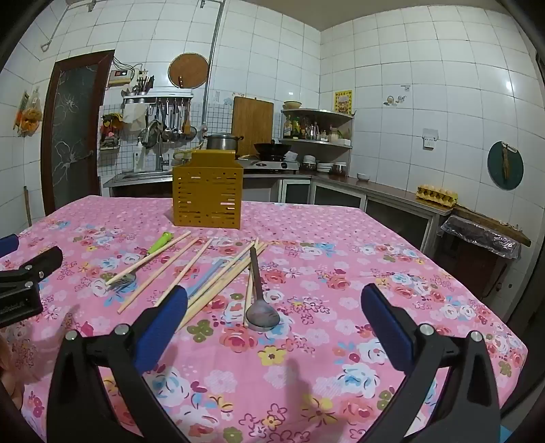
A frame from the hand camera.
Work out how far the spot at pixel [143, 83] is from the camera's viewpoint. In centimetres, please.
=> 115.7cm
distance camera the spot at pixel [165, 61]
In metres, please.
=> 1.205m
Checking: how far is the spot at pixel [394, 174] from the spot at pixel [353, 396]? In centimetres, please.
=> 187.9cm
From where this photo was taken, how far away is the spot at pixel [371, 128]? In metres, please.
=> 1.695m
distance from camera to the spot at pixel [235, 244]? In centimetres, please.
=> 37.4cm
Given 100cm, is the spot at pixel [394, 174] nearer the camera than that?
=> no
